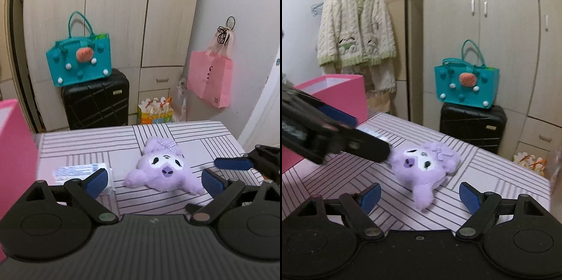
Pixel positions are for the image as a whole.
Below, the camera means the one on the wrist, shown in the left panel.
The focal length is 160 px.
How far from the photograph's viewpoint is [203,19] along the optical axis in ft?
2.424

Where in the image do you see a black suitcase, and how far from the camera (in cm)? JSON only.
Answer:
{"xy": [96, 105], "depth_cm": 76.5}

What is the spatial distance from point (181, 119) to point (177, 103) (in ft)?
0.407

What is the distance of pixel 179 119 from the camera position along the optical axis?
114.7 centimetres

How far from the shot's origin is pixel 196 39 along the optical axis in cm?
86.2

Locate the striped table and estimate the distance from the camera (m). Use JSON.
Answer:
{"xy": [194, 133], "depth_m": 0.313}

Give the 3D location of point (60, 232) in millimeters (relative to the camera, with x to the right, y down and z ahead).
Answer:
(-30, 34, 47)

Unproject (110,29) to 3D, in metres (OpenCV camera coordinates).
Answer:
(-0.170, -0.587, 0.707)

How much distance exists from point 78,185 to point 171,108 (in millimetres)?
1087

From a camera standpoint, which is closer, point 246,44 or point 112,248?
point 112,248

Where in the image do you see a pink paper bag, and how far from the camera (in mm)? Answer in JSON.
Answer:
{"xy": [212, 77], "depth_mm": 725}

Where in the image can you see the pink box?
(3, 172)

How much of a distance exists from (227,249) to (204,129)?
318 mm

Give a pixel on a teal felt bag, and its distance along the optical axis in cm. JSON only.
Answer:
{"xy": [80, 62], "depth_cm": 62.0}

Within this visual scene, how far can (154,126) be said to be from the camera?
319 millimetres

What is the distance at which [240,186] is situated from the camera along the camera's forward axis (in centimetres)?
8.3

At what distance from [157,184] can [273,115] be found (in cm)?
84.1

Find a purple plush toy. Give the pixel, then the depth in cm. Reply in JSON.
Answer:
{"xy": [164, 170], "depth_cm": 20.4}

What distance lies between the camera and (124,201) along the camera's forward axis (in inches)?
8.05

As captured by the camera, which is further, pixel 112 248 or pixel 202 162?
pixel 202 162

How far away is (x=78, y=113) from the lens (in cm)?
74.9

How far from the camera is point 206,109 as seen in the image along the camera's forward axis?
91.9 cm

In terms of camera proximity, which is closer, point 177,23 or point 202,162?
point 202,162
